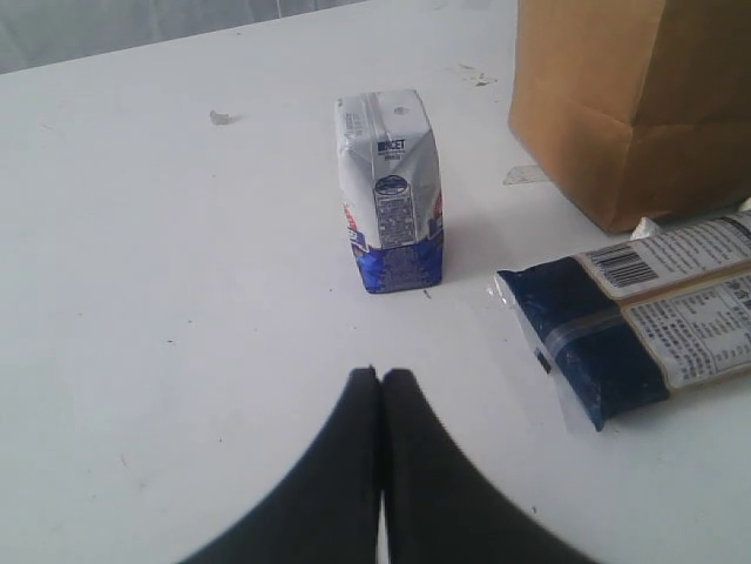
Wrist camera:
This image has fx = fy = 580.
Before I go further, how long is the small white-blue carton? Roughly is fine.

~4 inches.

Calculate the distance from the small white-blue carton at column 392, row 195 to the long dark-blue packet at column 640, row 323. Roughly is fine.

~5 inches.

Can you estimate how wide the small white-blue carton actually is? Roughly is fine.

~2 inches.

